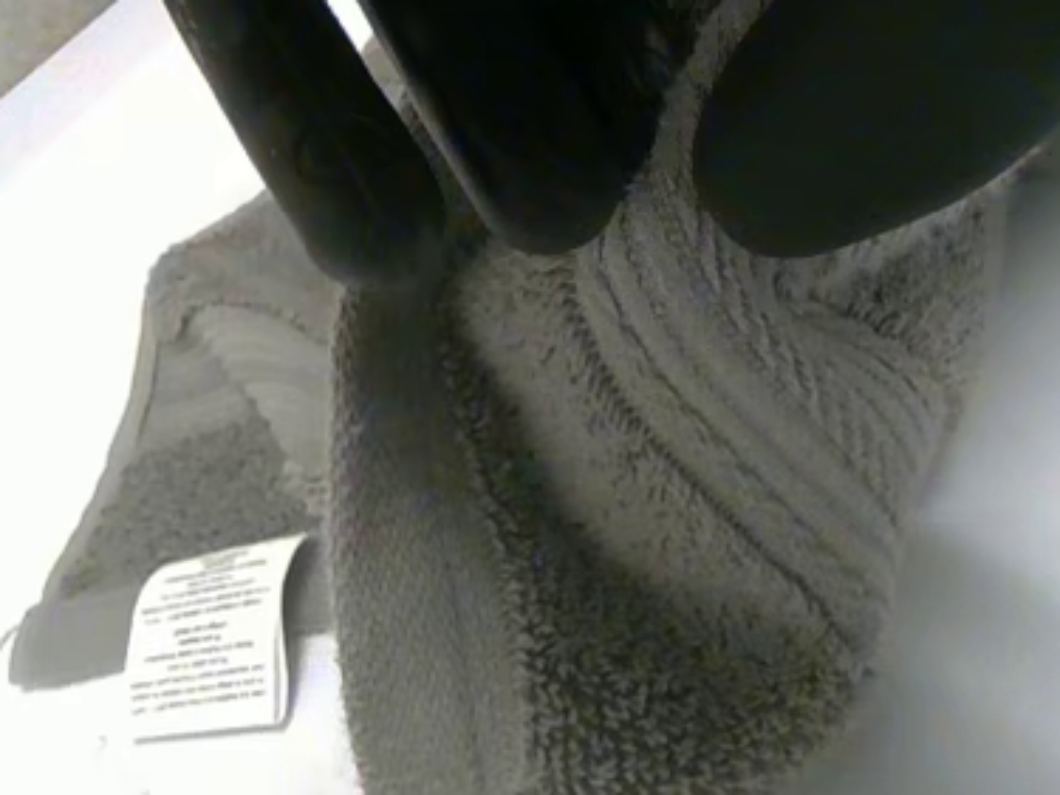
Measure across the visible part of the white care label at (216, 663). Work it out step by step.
Physical size ≈ 3.8 cm
Edges: (216, 555), (216, 731)
Apparent size = 731 - 555 = 176 px
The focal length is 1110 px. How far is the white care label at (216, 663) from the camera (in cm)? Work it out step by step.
Depth = focal length · physical size / apparent size = 1110 · 3.8 / 176 = 24.0 cm
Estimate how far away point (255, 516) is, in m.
0.273
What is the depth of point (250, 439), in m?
0.293
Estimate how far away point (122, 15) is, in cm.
69.3
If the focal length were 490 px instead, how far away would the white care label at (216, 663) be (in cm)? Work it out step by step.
Depth = focal length · physical size / apparent size = 490 · 3.8 / 176 = 10.6 cm
